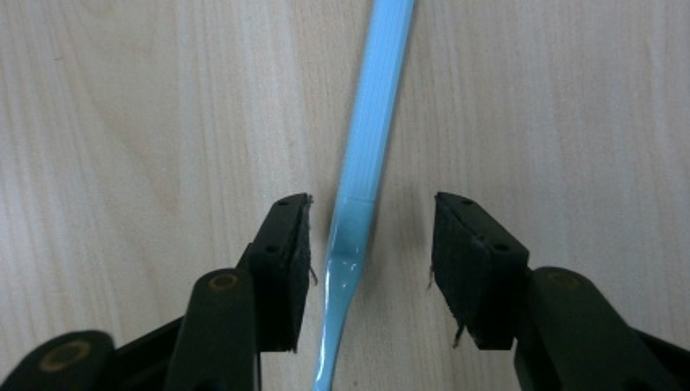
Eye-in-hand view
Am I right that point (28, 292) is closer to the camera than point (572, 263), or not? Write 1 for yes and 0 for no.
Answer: 0
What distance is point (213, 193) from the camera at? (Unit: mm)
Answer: 127 mm.
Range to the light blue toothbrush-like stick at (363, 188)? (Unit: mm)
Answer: 118 mm.
